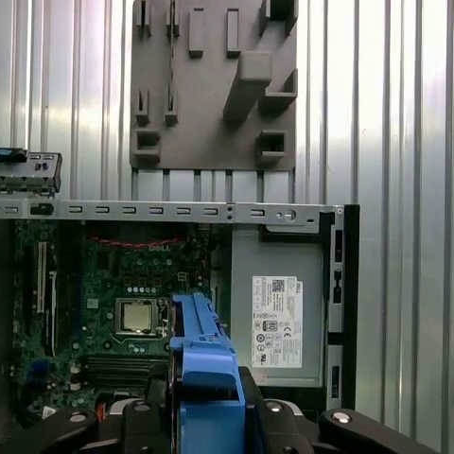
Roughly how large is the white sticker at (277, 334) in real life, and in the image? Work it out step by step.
Actual size ≈ 7.7 cm
Endpoints: (277, 276), (277, 367)
Size in pixels = 367 − 276 = 91 px
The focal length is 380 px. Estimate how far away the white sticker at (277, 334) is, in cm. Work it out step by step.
Depth = focal length × actual size ÷ size in pixels = 380 × 7.7 ÷ 91 = 32.2 cm
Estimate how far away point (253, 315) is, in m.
0.32
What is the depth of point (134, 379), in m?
0.45
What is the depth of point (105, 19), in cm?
47.8
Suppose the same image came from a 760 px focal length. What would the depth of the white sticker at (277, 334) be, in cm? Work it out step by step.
Depth = focal length × actual size ÷ size in pixels = 760 × 7.7 ÷ 91 = 64.3 cm
